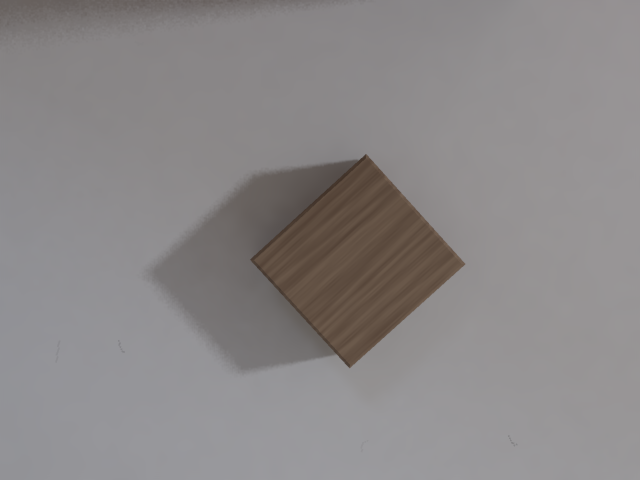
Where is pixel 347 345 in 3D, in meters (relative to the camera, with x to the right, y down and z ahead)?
(0.008, 0.030, 0.211)

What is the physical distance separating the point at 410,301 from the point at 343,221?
3.0 centimetres

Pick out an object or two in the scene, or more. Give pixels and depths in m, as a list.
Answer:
- block (357,261): 0.209 m

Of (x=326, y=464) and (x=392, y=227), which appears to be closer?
(x=392, y=227)

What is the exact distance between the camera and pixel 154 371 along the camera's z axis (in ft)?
0.770

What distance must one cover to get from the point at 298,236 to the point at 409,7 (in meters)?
0.082

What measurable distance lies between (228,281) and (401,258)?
0.058 meters

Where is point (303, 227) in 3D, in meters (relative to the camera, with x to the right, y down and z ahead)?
(-0.005, -0.004, 0.209)

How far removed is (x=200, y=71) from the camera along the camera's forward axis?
23.0 centimetres

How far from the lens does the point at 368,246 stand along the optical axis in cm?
20.9

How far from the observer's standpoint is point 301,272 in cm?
21.0

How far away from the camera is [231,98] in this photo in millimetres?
230

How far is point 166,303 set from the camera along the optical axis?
234mm

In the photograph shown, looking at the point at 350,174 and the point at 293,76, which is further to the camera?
the point at 293,76

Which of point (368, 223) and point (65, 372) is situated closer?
point (368, 223)

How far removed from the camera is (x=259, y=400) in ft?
0.771

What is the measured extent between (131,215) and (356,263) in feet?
0.246

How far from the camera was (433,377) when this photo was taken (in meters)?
0.235
